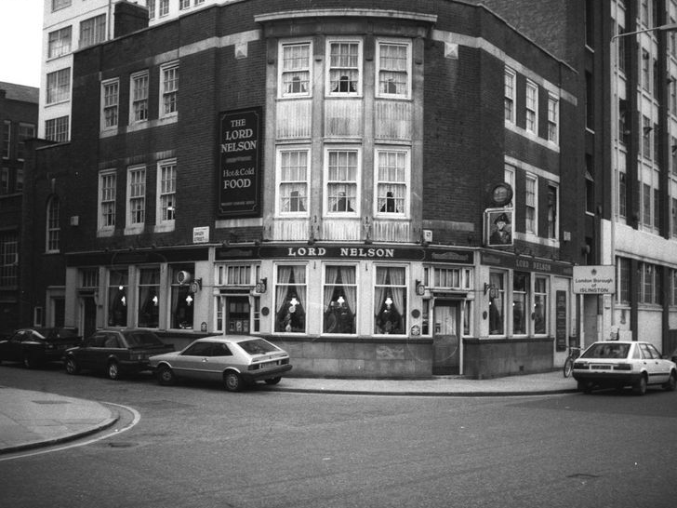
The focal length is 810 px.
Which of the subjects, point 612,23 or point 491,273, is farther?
point 612,23

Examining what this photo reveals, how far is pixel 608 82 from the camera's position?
3670cm

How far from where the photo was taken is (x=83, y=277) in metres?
31.5

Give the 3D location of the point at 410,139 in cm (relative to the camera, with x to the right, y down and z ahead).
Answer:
(224, -357, 2518)

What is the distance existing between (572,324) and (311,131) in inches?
562

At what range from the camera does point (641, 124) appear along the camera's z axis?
40710 millimetres

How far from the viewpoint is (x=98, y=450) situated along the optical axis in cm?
1170

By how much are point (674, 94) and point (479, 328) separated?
26.6 metres

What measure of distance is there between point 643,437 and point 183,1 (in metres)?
40.5

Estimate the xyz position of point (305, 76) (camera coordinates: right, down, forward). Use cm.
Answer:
(-104, -558, 2550)

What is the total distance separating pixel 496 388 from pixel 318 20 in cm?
1231

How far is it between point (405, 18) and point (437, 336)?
992 cm

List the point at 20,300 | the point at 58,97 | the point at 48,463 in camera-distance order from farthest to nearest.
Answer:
the point at 58,97 → the point at 20,300 → the point at 48,463

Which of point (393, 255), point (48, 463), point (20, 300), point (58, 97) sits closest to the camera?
point (48, 463)

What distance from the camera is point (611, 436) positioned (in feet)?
43.8

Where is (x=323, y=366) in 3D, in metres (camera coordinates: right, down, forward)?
(-0.46, 3.38, 24.41)

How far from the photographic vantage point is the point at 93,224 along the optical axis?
102 feet

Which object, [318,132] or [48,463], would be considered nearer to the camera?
[48,463]

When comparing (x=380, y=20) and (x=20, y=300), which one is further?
(x=20, y=300)

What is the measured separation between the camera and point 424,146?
2525cm

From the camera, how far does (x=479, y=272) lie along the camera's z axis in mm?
26055

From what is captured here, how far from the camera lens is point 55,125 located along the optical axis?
52.0m

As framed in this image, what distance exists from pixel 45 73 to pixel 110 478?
50174 mm
